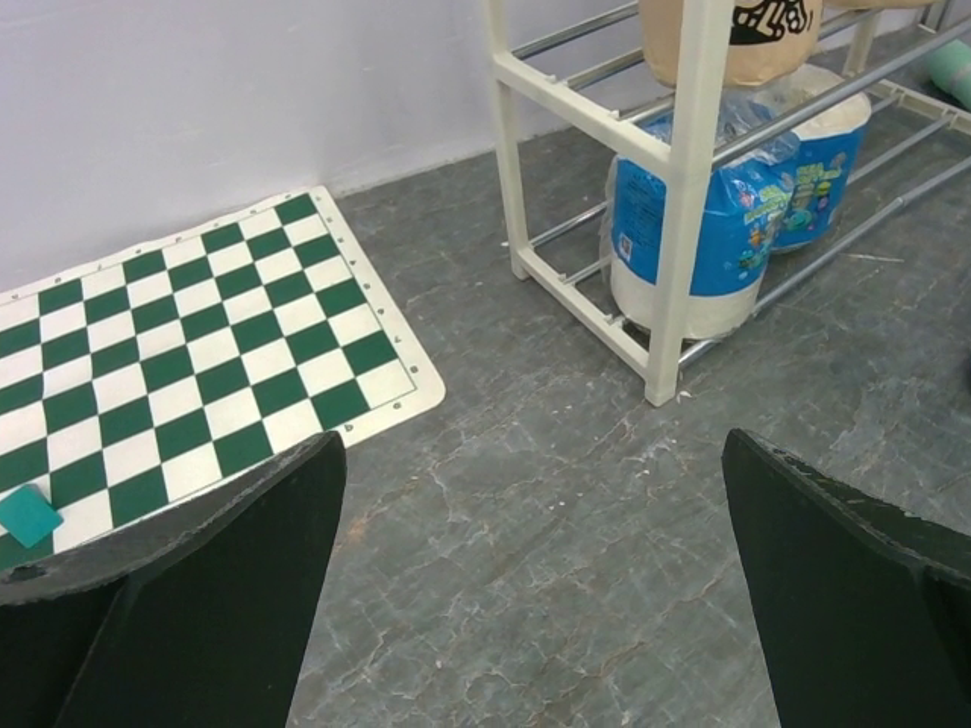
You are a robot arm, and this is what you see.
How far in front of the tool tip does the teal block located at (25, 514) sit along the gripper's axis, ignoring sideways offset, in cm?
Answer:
Approximately 11.8 centimetres
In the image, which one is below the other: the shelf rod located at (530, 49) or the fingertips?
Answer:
The fingertips
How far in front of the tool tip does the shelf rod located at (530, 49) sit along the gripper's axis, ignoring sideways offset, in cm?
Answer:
Approximately 35.2 centimetres
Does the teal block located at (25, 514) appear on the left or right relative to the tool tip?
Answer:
Left
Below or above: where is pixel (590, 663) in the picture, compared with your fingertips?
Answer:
Below
